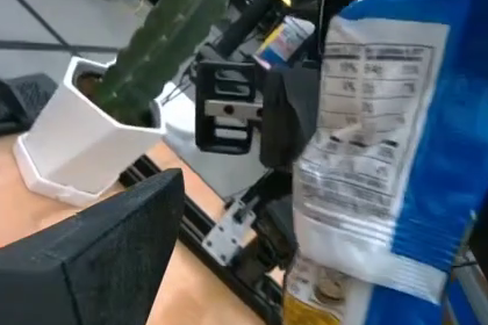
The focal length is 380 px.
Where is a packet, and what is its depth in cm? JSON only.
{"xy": [395, 167], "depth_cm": 8.2}
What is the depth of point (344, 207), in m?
0.08
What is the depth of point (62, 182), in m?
0.45
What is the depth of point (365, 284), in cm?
8.1
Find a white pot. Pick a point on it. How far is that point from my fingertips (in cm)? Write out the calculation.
Where the fingertips would meet: at (321, 191), depth ≈ 11.0 cm
White pot: at (76, 151), depth ≈ 43.1 cm
Forward = object depth − fingertip depth = 43.1 − 11.0 = 32.1 cm
Right of the fingertips ≈ -25.3 cm
Down from the fingertips ≈ 1.1 cm
Straight-line distance = √(forward² + right² + down²) = √(32.1² + (-25.3)² + 1.1²) = 40.9 cm
